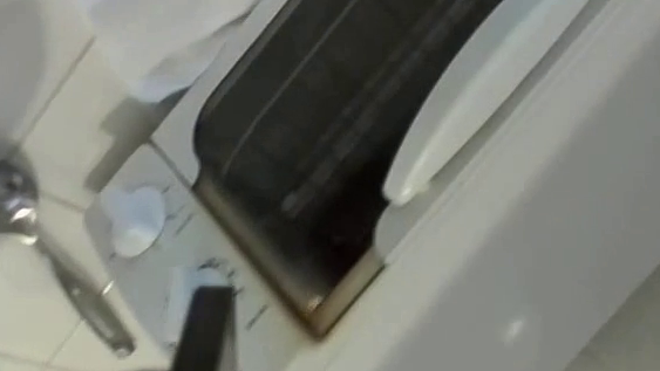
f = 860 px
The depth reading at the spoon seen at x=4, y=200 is 46.1 cm.
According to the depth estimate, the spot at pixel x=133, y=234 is 44.7 cm from the camera.
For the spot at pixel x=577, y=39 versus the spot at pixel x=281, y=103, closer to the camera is the spot at pixel x=577, y=39.
